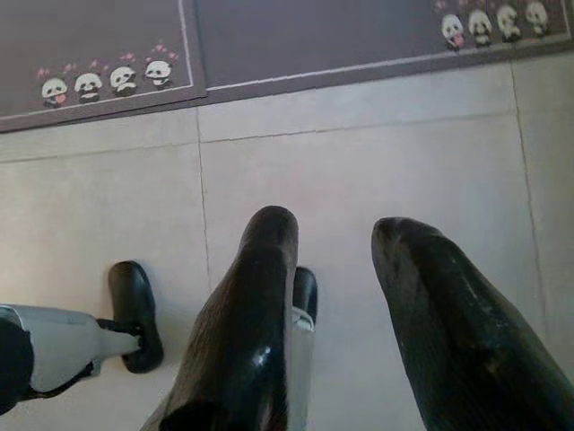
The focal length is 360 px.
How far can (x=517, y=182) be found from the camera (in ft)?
2.086

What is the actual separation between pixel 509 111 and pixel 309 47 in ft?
1.228

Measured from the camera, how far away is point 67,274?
0.664 metres

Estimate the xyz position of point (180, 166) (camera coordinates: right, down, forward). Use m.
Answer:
(-0.193, -0.083, 0.658)

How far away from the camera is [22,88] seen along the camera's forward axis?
668mm

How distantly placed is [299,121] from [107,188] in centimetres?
37.2

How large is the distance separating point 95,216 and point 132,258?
103 mm

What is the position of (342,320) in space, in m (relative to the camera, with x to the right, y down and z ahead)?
(0.099, 0.191, 0.640)

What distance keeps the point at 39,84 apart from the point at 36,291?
383 mm

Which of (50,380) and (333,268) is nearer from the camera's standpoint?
(50,380)

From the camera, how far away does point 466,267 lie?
0.069 meters

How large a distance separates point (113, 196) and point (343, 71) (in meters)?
0.475

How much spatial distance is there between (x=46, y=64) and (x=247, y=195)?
44.7cm

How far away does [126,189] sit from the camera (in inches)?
26.04

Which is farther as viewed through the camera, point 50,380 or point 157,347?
point 157,347

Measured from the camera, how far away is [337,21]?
2.119 feet

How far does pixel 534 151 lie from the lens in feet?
2.087

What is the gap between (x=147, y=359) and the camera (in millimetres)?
624

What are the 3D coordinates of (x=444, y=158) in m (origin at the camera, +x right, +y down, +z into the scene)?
(0.280, -0.095, 0.638)

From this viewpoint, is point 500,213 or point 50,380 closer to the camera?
point 50,380

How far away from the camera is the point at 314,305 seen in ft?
2.030
